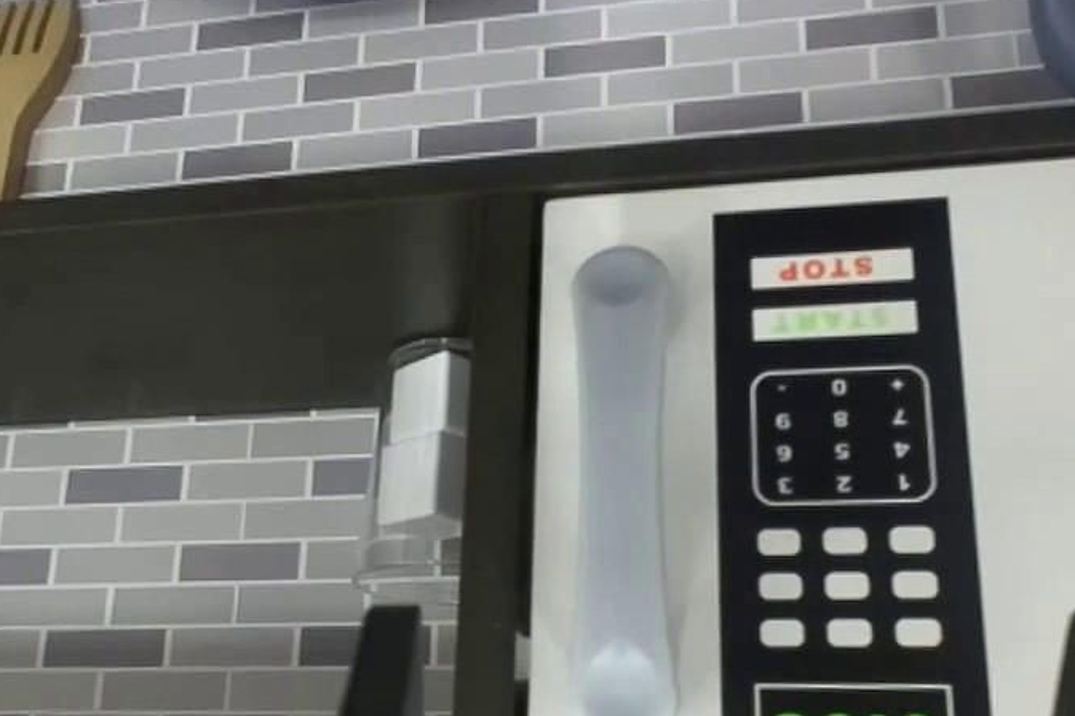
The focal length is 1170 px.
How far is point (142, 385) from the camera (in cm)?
37.2
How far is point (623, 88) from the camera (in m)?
0.40
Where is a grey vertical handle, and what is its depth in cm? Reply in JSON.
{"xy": [623, 275], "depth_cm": 22.4}
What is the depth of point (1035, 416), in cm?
22.6
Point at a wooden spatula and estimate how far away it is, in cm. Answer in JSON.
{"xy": [19, 43], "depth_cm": 45.3}
